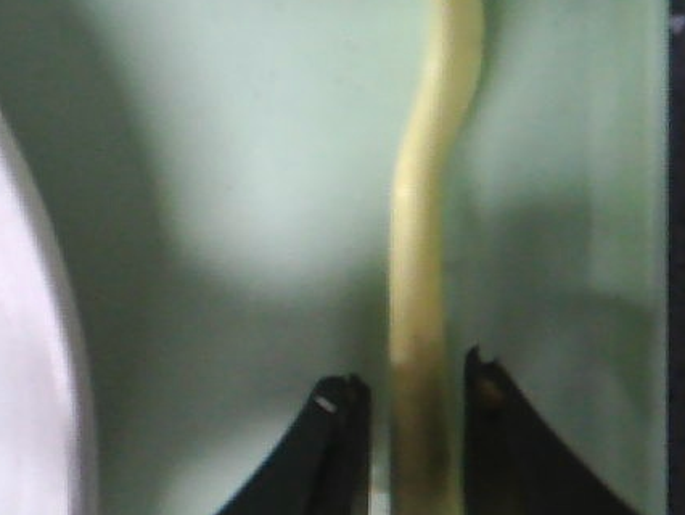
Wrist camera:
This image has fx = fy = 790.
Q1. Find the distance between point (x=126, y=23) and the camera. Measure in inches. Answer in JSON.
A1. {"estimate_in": 5.2}

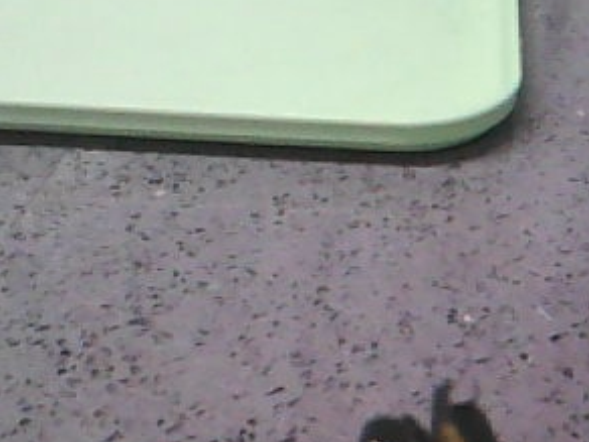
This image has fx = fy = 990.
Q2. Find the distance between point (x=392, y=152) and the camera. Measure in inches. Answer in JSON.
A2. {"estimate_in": 11.2}

